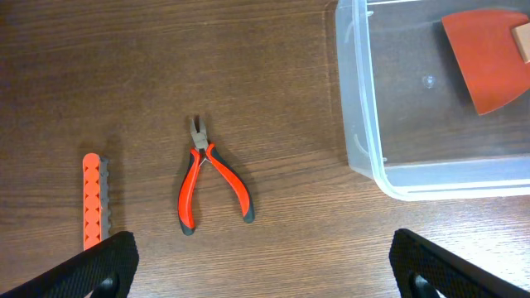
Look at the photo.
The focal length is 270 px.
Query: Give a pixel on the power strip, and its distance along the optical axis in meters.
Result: I can't spot any power strip.
